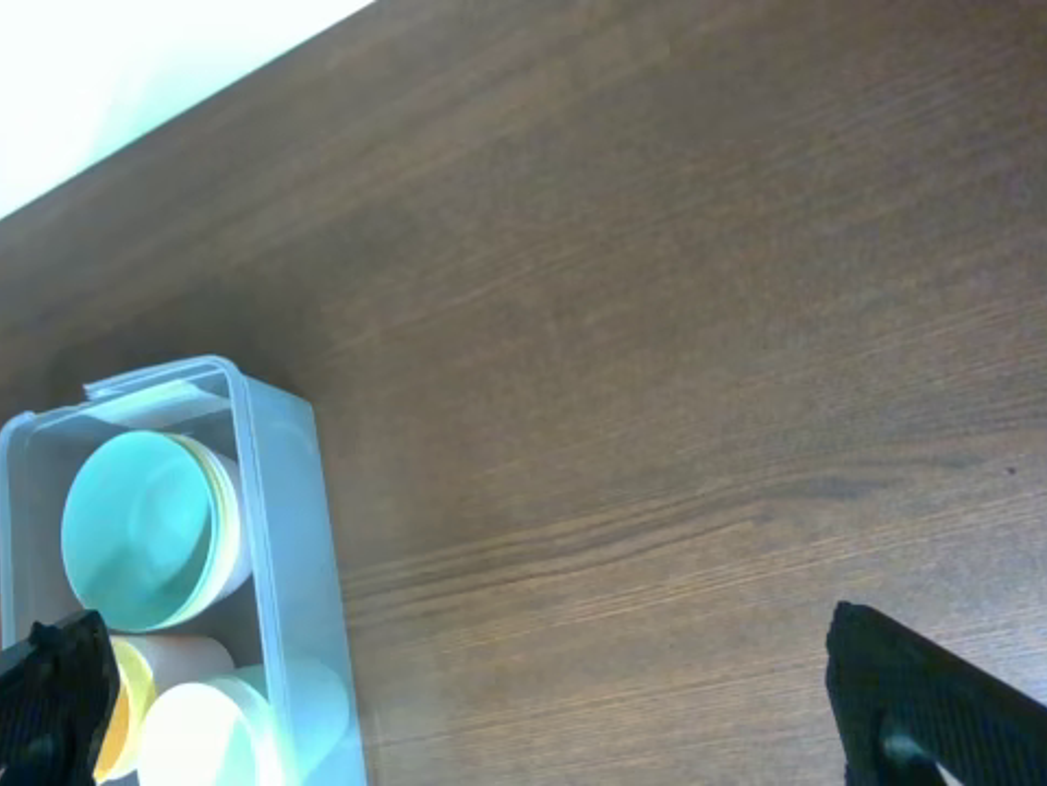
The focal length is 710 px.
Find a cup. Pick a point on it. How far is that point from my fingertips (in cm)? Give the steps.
Where the fingertips would meet: pixel (452, 650), depth ≈ 9.5 cm
Cup: pixel (158, 557), depth ≈ 47.3 cm
Forward = object depth - fingertip depth = 47.3 - 9.5 = 37.8 cm
Right of the fingertips ≈ -19.8 cm
Down from the fingertips ≈ 7.7 cm
Distance = sqrt(forward^2 + right^2 + down^2) = sqrt(37.8^2 + (-19.8)^2 + 7.7^2) = 43.4 cm
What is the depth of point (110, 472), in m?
0.452
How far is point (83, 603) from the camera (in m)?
0.437
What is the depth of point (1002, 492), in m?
0.335
